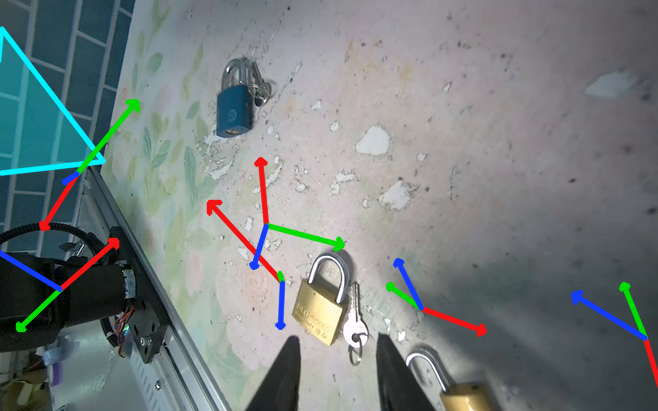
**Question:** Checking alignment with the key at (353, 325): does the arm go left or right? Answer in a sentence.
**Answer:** The side of the gripper that the key at (353, 325) is on is the right.

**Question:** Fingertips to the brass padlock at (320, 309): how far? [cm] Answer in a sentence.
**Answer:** The brass padlock at (320, 309) is located 5.7 cm from the end effector's fingertips.

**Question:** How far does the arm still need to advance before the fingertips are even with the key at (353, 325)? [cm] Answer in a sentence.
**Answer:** For the fingertips to be even with the key at (353, 325), the arm must advance 4.0 cm.

